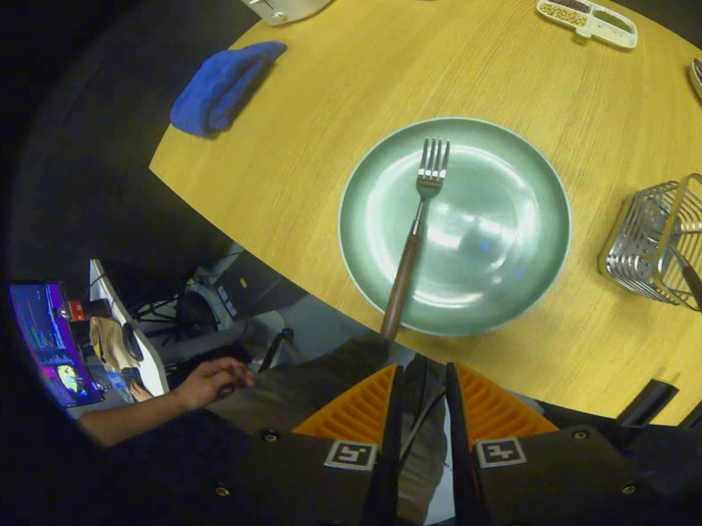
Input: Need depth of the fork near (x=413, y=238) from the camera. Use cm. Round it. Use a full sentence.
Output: Relative to the camera, the fork near (x=413, y=238) sits at a depth of 24 centimeters.
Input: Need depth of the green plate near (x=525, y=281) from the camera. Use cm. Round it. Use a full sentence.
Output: Relative to the camera, the green plate near (x=525, y=281) sits at a depth of 21 centimeters.
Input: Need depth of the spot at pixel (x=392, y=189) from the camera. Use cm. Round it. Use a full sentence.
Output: Relative to the camera, the spot at pixel (x=392, y=189) sits at a depth of 26 centimeters.
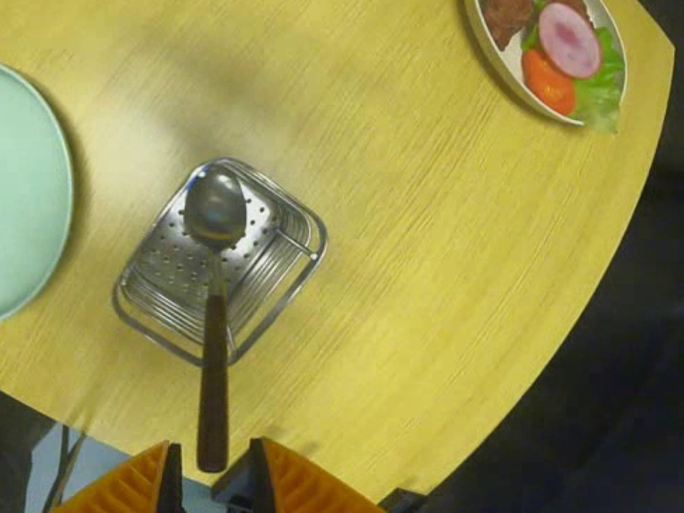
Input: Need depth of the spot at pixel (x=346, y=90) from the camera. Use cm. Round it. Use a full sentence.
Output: Relative to the camera, the spot at pixel (x=346, y=90) sits at a depth of 30 centimeters.
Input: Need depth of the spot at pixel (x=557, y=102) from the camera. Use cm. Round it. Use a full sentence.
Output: Relative to the camera, the spot at pixel (x=557, y=102) sits at a depth of 34 centimeters.
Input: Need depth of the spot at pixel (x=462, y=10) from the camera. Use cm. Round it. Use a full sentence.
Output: Relative to the camera, the spot at pixel (x=462, y=10) sits at a depth of 32 centimeters.
